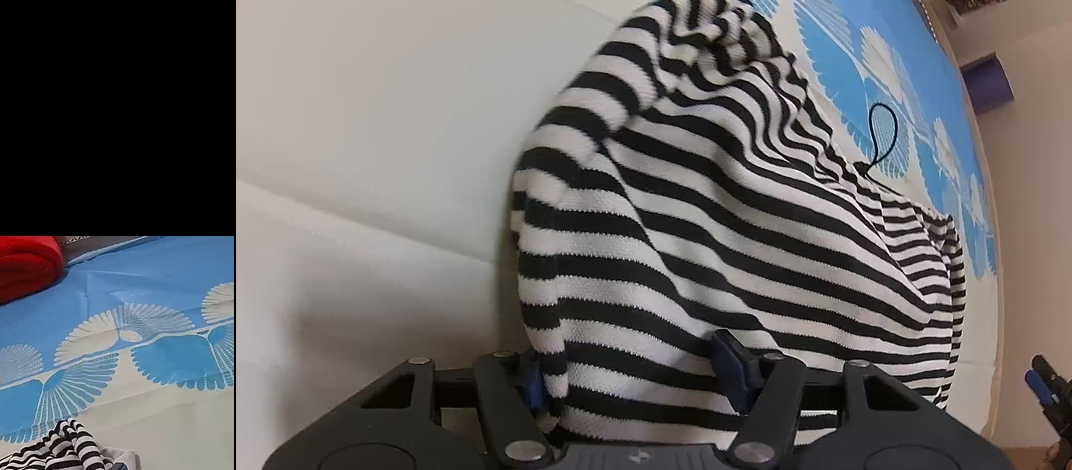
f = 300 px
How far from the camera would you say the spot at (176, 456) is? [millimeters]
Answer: 300
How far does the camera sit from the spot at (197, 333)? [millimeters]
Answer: 478
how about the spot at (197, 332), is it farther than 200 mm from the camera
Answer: yes
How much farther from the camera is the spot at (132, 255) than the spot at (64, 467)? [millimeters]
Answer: 599
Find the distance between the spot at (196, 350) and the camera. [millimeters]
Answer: 441
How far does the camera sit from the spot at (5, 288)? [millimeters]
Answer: 881
